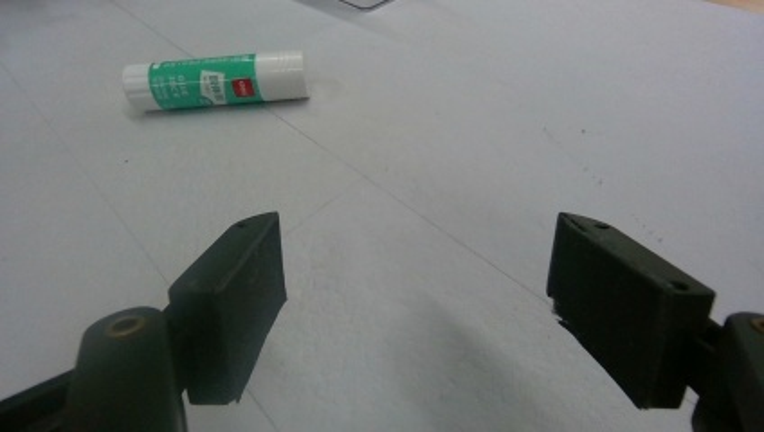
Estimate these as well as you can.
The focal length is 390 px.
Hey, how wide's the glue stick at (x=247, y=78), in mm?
23 millimetres

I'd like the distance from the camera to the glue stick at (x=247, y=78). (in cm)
20.5 centimetres

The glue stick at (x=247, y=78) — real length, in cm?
9.5 centimetres

